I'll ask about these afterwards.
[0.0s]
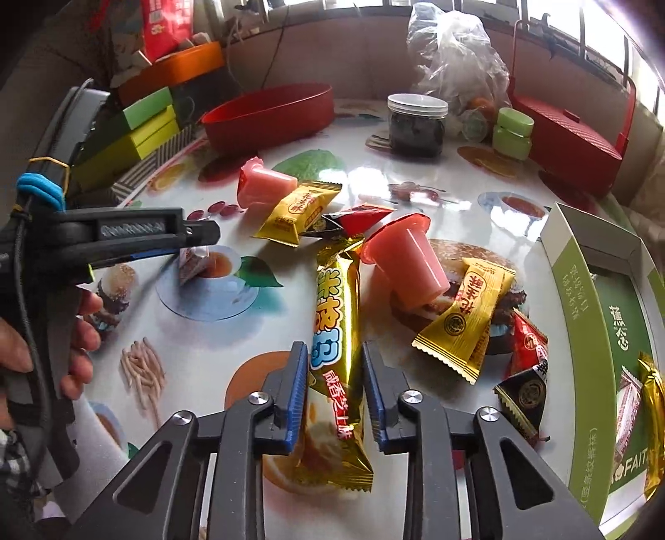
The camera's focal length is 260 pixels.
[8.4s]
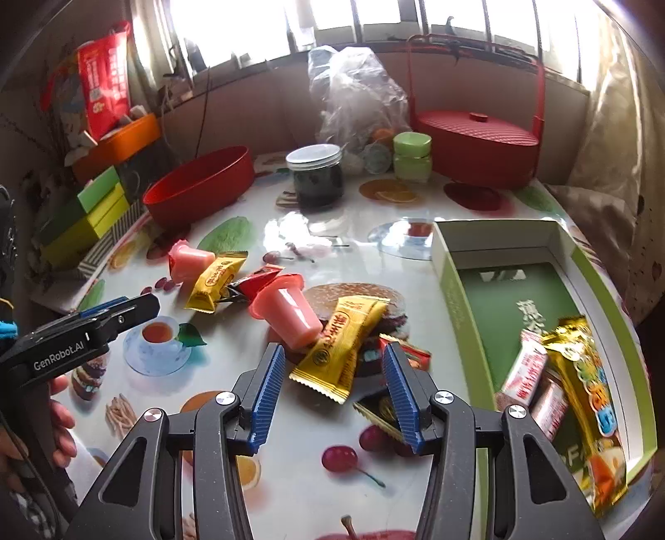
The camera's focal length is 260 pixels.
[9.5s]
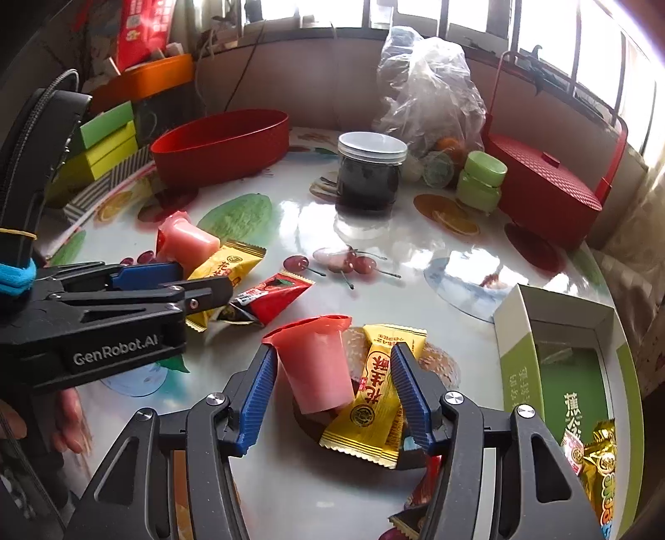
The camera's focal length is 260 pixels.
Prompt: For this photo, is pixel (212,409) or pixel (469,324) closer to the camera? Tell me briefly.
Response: Pixel (212,409) is closer.

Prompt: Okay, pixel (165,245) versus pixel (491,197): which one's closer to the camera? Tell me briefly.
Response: Pixel (165,245) is in front.

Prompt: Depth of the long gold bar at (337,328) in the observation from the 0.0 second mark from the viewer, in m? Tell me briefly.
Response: Around 0.115 m.

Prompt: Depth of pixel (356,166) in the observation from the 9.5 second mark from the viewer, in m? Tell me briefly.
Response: I'd estimate 0.227 m.

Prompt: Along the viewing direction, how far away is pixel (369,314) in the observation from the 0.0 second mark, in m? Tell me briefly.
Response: It's roughly 0.143 m from the lens.

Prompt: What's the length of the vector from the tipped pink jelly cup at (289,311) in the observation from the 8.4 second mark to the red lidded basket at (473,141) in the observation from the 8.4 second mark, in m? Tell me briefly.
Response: It comes to 0.311 m.

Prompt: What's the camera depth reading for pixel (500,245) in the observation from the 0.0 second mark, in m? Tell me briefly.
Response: Looks like 0.161 m.

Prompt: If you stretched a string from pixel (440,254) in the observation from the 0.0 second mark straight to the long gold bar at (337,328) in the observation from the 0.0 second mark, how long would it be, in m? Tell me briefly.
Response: I'd say 0.096 m.

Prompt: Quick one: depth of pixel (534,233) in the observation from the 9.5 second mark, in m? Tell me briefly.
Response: About 0.243 m.

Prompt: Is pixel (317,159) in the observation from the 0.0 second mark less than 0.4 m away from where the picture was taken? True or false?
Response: True

